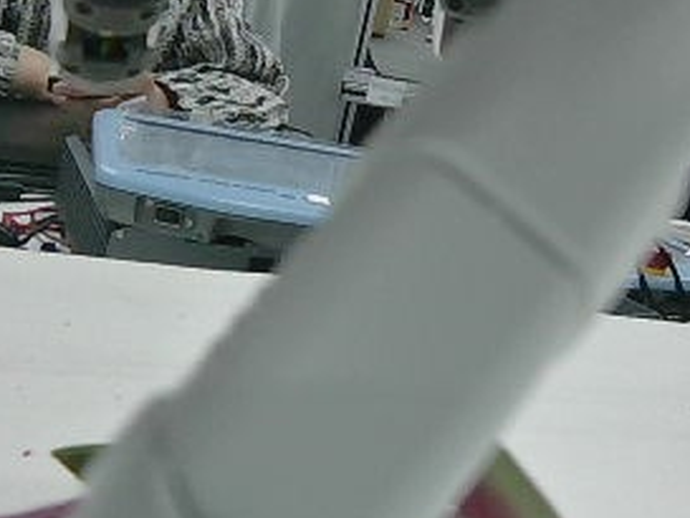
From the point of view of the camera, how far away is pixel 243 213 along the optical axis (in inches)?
27.12

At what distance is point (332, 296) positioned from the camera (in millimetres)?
67

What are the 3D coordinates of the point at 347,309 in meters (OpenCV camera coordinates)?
(0.000, 0.003, 0.066)

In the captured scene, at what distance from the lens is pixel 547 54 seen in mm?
67

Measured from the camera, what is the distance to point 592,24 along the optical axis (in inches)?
2.62

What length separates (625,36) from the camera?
0.07 m

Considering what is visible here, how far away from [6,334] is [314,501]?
1.261 feet

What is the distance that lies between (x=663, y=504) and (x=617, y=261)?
36.9 cm

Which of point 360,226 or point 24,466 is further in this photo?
point 24,466

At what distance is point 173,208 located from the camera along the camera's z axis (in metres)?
0.69

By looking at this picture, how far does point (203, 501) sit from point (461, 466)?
1.5 centimetres

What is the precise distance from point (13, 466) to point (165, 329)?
134mm

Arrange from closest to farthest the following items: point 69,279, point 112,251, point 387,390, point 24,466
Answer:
point 387,390
point 24,466
point 69,279
point 112,251

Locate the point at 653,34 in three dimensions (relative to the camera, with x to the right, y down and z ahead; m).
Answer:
(0.018, -0.013, 0.066)

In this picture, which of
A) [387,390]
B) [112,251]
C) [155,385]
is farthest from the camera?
[112,251]

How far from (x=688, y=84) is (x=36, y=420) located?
1.084 ft

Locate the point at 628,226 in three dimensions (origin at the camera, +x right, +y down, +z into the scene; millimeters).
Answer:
(17, -2, 68)

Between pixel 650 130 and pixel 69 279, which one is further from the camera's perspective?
pixel 69 279

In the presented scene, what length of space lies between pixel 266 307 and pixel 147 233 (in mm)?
631

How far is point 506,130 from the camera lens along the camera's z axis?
66mm

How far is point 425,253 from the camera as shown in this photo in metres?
0.07

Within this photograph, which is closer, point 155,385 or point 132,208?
point 155,385

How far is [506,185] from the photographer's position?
2.58 inches
